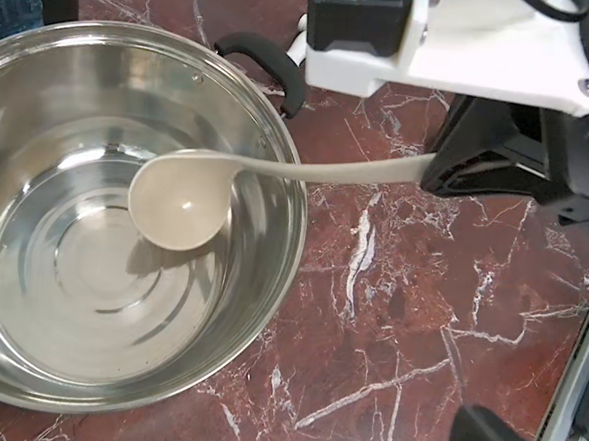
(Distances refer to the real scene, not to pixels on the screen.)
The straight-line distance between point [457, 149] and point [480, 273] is 0.308 m.
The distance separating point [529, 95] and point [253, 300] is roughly 0.204 m.
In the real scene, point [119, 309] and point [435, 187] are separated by 0.251 m, point to point.
